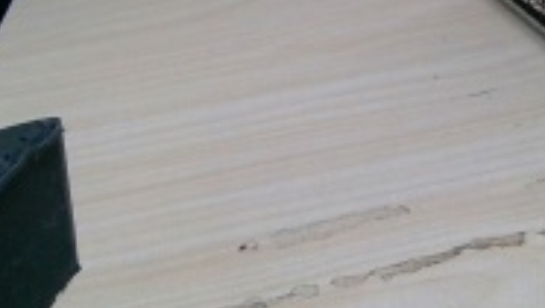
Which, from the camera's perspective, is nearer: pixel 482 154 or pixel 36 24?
pixel 482 154

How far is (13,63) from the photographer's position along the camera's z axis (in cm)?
36.4

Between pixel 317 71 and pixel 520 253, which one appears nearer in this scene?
pixel 520 253

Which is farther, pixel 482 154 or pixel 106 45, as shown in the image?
pixel 106 45

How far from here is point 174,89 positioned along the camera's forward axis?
1.027ft

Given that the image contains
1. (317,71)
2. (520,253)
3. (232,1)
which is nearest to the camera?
(520,253)

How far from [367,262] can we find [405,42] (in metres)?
0.151

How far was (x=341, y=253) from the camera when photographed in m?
0.208

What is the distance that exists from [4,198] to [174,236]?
0.157 metres

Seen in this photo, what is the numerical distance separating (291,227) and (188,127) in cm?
8.4

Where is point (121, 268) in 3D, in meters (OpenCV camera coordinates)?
(-0.049, 0.037, 0.220)

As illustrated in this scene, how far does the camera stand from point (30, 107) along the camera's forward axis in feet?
1.050

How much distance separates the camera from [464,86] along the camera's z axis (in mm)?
276

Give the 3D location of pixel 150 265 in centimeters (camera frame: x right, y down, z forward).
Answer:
(-4.0, 3.6, 21.8)

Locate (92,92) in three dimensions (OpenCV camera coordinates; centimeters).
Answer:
(-8.9, -3.1, 32.3)

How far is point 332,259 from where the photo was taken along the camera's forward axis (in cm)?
20.7

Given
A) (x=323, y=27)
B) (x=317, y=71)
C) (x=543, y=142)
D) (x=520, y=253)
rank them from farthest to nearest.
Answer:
(x=323, y=27), (x=317, y=71), (x=543, y=142), (x=520, y=253)

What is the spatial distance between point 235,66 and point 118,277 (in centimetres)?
14.1

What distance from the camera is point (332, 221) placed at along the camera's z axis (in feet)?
0.725

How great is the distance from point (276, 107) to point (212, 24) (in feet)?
0.338

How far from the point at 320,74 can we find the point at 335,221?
0.104 meters

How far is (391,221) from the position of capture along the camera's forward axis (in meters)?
0.216

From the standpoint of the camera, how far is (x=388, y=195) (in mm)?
227
